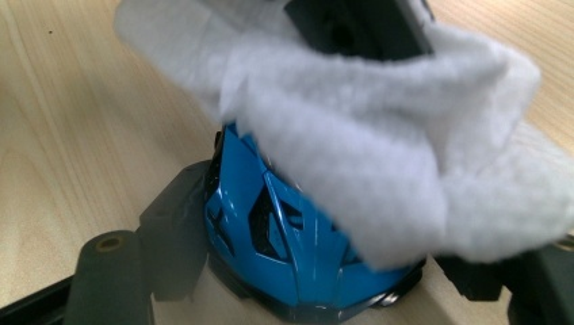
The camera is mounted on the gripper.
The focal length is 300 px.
spatial distance the spot at pixel (294,276) to the blue toy seen at (284,229) - 12 mm
spatial distance the spot at pixel (558,48) to the spot at pixel (410,76) - 146 mm
spatial distance the spot at pixel (30,114) to the spot at pixel (341,52) - 145 mm
spatial distance the spot at pixel (50,178) to the spot at pixel (391,53) - 132 mm
farthest of the spot at pixel (558,48) and the blue toy seen at (284,229) - the spot at pixel (558,48)
viewer distance to the spot at pixel (50,178) - 116 mm
